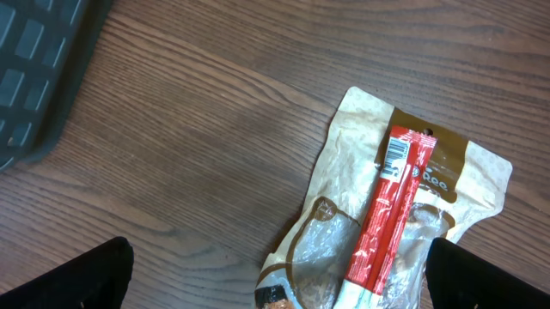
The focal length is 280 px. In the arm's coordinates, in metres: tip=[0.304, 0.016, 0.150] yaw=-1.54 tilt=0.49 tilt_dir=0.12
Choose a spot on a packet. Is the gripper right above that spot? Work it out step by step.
Packet: pixel (459, 197)
Where the gripper would land: (282, 198)
Offset right in the picture ≈ 0.143 m
Offset up in the picture ≈ 0.007 m
Picture right, in the arm's axes = (cos(yaw), sin(yaw)) = (cos(-1.54), sin(-1.54)) = (0.031, -1.000)
Picture up, in the arm's axes = (-sin(yaw), cos(yaw)) = (1.000, 0.031)
Move = offset right × picture right + offset up × picture up = 0.143 × (0.031, -1.000) + 0.007 × (1.000, 0.031) = (0.011, -0.143) m
New position = tip + move = (0.304, 0.016) + (0.011, -0.143) = (0.315, -0.127) m
Distance to move = √(0.011² + (-0.143)²) = 0.143 m
Lined up (within 0.02 m)? 0.143 ≥ 0.02, so no
